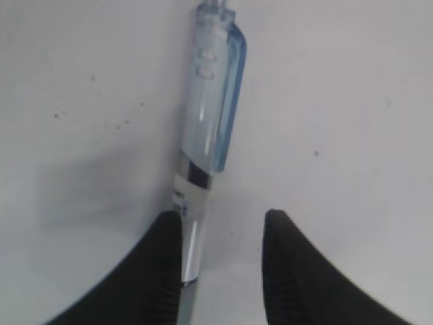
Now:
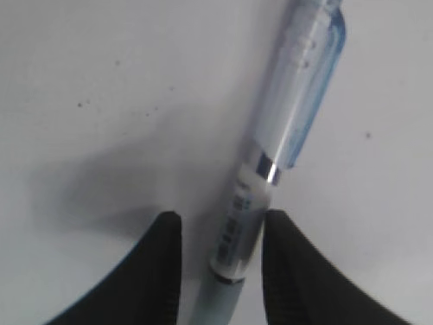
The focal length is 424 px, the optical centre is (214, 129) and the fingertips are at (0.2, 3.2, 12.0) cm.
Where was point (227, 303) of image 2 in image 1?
[184, 306]
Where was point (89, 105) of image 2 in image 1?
[64, 116]
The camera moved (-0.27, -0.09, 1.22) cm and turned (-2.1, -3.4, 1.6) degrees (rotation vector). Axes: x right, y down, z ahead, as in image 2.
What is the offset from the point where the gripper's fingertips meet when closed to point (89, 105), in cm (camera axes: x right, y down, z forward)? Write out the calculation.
Match in image 1: (64, 116)
Lens distortion: small
Without the rotation = (64, 116) rotated by (2.1, 3.4, -1.6) degrees = (91, 105)
Parallax in x = 91 - 89 = 2 px, too small to triangulate
Estimated depth ≈ 11.4 cm
Right of the camera = (x - centre x) · depth / focal length = (89 - 214) · 11.4 / 424 = -3.4 cm
Down from the camera = (y - centre y) · depth / focal length = (105 - 129) · 11.4 / 424 = -0.6 cm
Offset = (right, down, depth) - fingertips = (-3.4, -0.6, 11.4) - (0.2, 3.2, 12.0) = (-3.6, -3.8, -0.6) cm
Between the fingers? no
